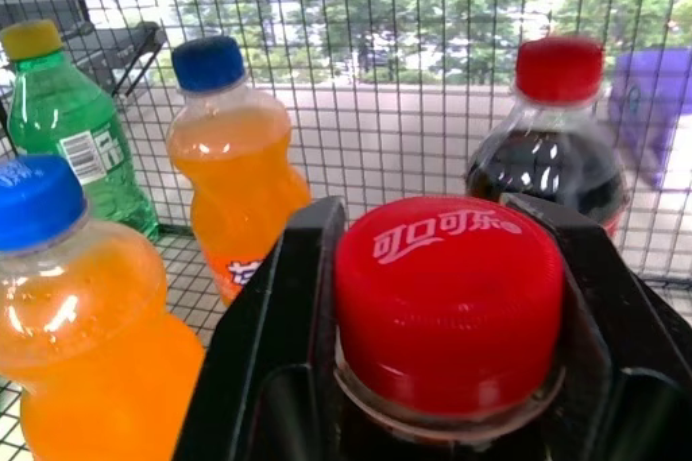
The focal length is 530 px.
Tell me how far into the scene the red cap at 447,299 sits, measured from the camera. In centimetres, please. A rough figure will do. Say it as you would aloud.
Seven centimetres

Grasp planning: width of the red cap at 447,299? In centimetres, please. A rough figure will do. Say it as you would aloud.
Three centimetres

